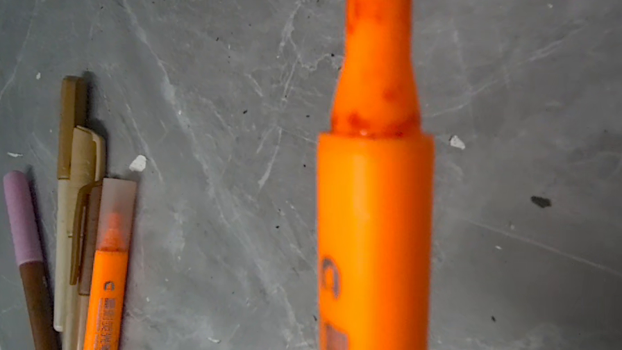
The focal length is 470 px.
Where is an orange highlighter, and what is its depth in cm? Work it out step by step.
Position in the image: (375, 150)
Opposite edges: (319, 261), (429, 263)
Size in the image = sqrt((429 - 319)^2 + (263 - 261)^2) = 110 px
Real size ≈ 1.4 cm
Distance = focal length * real size / size in the image = 470 * 1.4 / 110 = 6.0 cm
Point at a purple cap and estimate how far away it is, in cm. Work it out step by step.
Position in the image: (14, 182)
Opposite edges: (14, 171), (30, 262)
Size in the image = sqrt((30 - 14)^2 + (262 - 171)^2) = 92 px
Real size ≈ 5.7 cm
Distance = focal length * real size / size in the image = 470 * 5.7 / 92 = 29.1 cm
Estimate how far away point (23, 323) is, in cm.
29.1
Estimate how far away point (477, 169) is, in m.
0.167
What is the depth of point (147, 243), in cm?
24.4
